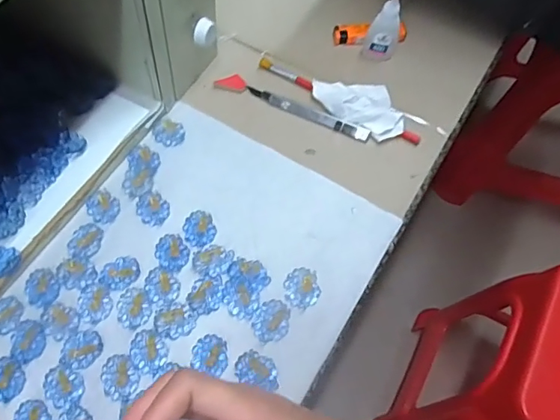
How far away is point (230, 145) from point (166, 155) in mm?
68

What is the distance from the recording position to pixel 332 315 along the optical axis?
16.19 inches

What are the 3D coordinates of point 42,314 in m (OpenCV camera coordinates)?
(-0.212, 0.092, 0.383)

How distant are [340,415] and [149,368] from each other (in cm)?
81.8

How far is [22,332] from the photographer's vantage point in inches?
14.71

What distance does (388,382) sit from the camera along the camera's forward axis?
3.631ft

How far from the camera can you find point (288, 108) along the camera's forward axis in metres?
0.530

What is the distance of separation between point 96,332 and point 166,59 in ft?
0.899

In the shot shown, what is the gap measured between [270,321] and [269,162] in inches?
6.71

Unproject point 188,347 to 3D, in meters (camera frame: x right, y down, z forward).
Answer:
(-0.079, 0.119, 0.385)

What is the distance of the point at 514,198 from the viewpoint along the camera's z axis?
136.2cm

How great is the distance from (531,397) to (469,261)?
689 mm

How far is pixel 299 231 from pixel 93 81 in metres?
0.273

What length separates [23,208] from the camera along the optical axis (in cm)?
41.4

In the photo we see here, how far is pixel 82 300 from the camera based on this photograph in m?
0.394

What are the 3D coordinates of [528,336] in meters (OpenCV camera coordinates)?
(0.351, 0.185, 0.714)

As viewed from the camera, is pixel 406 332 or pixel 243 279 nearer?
pixel 243 279

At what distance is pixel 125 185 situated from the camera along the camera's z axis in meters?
0.460

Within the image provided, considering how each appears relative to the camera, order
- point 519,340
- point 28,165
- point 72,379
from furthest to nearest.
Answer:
point 519,340, point 28,165, point 72,379

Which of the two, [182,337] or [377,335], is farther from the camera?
[377,335]

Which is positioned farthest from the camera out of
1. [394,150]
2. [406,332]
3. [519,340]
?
[406,332]

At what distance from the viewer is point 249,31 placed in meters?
0.619

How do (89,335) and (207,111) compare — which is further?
(207,111)
